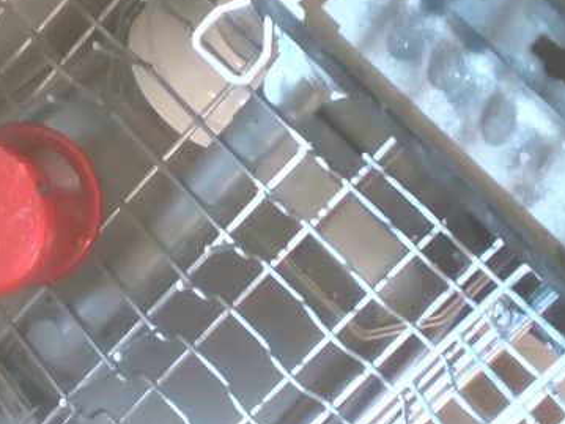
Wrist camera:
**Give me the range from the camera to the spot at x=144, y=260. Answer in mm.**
The spot at x=144, y=260 sits about 552 millimeters away.

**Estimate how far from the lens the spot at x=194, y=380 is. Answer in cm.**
Approximately 55.6 centimeters.

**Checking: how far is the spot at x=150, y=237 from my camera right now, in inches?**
It's roughly 21.5 inches from the lens.

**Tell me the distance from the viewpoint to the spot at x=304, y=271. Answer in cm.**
It's roughly 54.1 centimeters from the lens.

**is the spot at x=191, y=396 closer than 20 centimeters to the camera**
nope

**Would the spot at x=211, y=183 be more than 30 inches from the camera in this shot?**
nope

